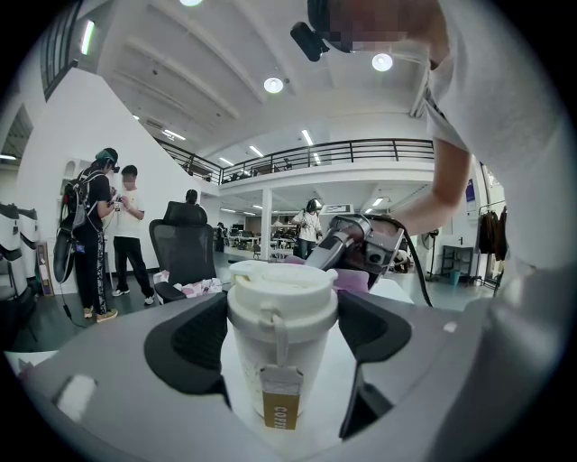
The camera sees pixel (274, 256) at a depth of 4911 mm.
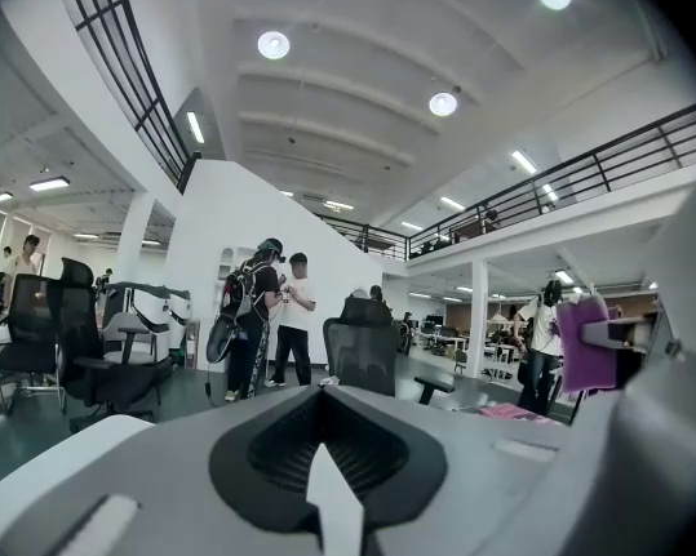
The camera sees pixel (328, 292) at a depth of 3374 mm.
